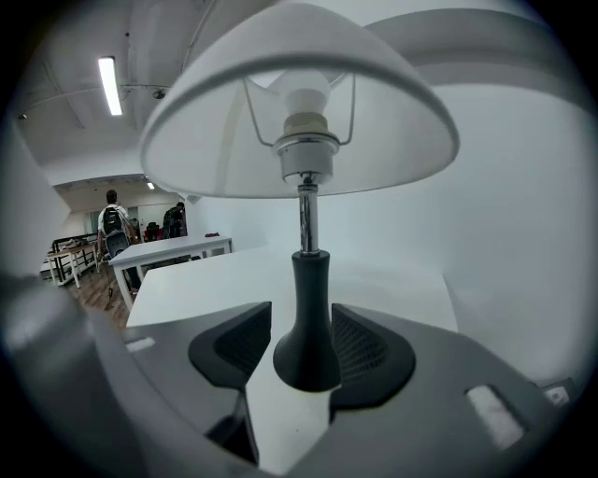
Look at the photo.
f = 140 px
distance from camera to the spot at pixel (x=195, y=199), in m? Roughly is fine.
2.25 m.
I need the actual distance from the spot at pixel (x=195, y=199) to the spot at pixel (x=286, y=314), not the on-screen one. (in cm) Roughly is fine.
292 cm.
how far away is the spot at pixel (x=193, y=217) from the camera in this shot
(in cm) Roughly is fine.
248 cm.
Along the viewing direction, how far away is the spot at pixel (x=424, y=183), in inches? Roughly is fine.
11 in.
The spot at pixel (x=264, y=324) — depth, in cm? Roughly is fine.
9 cm.
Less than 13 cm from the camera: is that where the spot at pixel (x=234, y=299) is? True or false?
False.
